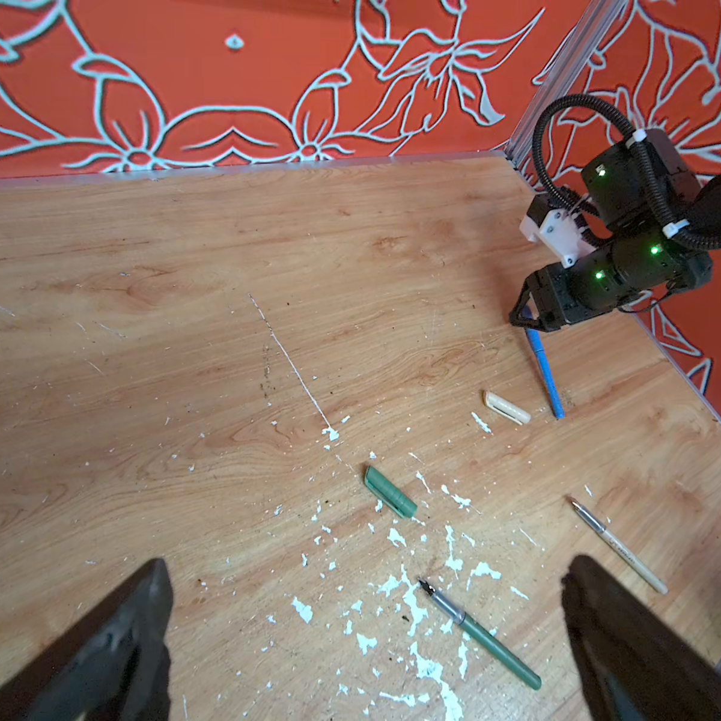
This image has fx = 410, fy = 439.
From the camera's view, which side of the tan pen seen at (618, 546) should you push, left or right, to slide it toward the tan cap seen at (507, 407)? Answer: right
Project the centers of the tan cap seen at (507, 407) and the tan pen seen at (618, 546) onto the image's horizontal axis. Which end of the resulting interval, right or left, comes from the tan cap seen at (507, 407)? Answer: left
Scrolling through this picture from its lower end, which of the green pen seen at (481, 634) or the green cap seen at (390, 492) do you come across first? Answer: the green pen
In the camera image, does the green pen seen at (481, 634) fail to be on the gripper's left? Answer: yes
